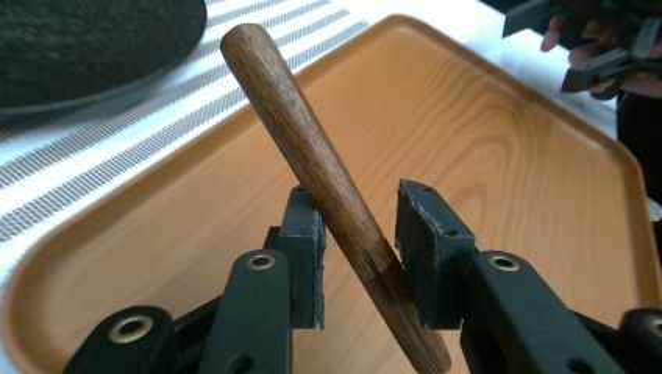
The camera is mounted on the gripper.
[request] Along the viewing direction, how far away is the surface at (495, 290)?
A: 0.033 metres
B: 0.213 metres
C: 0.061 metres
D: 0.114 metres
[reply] C: 0.061 metres
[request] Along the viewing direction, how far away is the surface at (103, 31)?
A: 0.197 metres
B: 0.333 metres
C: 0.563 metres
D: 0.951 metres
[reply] A: 0.197 metres
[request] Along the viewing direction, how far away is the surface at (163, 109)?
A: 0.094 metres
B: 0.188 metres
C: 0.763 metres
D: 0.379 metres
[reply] B: 0.188 metres
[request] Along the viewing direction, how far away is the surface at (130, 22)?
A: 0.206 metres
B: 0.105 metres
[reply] A: 0.206 metres
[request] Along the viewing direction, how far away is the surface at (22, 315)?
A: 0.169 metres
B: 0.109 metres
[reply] B: 0.109 metres
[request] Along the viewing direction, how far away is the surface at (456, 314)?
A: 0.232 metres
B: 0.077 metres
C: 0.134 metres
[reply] B: 0.077 metres
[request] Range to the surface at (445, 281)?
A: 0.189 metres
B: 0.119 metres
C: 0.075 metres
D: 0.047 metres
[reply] C: 0.075 metres
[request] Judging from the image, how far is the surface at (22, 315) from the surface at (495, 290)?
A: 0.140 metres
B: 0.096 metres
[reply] A: 0.140 metres
